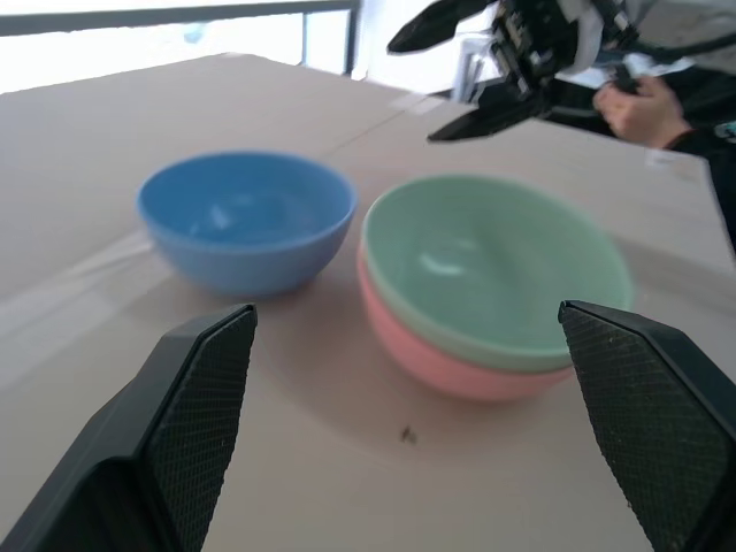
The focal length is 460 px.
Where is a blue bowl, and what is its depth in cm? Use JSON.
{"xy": [248, 223], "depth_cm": 35.3}
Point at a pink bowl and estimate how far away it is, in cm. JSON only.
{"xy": [441, 370], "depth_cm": 22.0}
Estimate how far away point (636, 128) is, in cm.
80.4
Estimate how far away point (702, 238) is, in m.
0.437
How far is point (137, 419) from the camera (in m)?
0.060
